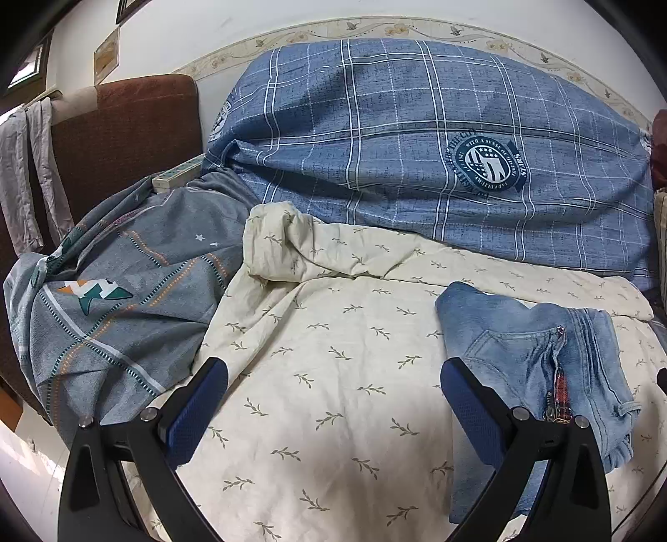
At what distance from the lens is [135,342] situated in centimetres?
20.2

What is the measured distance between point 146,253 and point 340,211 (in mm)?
322

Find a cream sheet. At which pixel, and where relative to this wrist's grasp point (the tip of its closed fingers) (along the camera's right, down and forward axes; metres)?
(334, 355), offset (0.002, 0.037, 0.135)

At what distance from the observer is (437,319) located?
0.975ft

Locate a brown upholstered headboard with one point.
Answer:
(125, 133)

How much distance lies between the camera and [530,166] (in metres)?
0.325

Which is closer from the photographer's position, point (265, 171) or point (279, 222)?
point (279, 222)

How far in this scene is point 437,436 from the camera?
0.596ft

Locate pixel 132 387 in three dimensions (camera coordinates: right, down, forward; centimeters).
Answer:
(-19.4, 9.7, 17.8)

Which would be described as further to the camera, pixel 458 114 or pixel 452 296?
pixel 458 114

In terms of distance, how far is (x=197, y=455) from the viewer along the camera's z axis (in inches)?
6.92

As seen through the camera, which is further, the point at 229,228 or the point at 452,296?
the point at 229,228

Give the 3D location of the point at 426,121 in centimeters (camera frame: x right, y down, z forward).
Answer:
(16.7, -29.4, 36.3)

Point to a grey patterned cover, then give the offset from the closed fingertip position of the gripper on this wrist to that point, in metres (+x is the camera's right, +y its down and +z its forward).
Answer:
(117,299), offset (-0.243, -0.020, 0.083)

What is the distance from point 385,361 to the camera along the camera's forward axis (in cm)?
25.5

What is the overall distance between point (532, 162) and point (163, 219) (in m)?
0.645

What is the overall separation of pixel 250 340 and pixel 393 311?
0.577 feet

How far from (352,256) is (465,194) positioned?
21.7 centimetres

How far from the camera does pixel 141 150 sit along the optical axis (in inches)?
19.99

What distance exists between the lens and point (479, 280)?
1.105 feet
